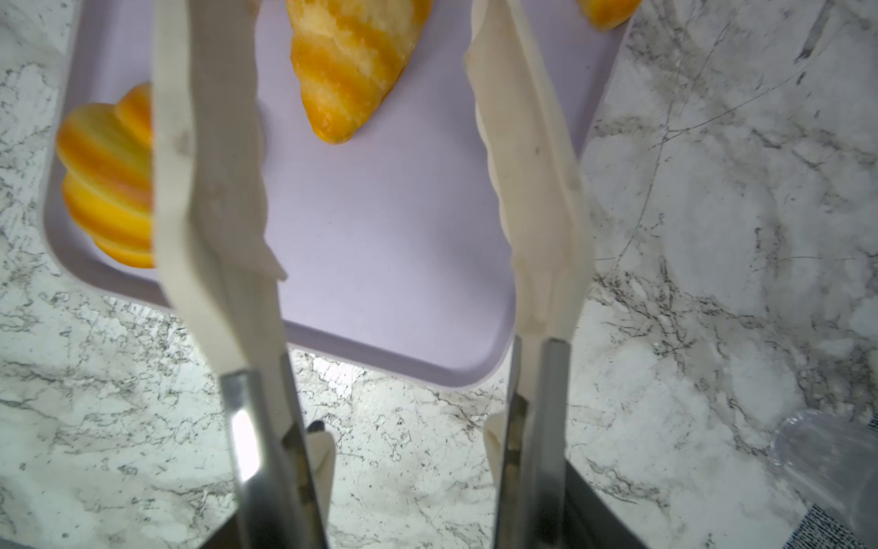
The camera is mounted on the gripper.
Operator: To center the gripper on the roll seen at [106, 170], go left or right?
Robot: It's left for the roll seen at [106, 170].
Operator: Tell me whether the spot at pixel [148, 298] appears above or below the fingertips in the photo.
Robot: The spot at pixel [148, 298] appears above the fingertips in the photo.
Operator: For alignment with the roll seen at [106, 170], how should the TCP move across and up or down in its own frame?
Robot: The gripper should go 0.128m left and 0.063m up.
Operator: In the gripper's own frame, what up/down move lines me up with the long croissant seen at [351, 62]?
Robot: Go 0.102m up.
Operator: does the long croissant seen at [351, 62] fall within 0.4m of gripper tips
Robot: yes
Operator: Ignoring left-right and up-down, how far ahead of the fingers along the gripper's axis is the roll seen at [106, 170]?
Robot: 0.067m forward.
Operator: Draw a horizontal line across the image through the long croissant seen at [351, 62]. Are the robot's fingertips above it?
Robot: No.
